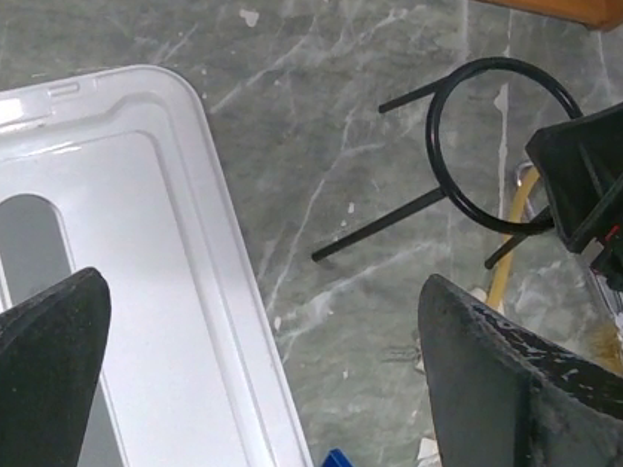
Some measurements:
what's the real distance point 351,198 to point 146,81 5.5 inches
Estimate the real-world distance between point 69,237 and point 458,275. 9.1 inches
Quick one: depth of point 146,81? 14.2 inches
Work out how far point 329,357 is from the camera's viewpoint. 14.6 inches
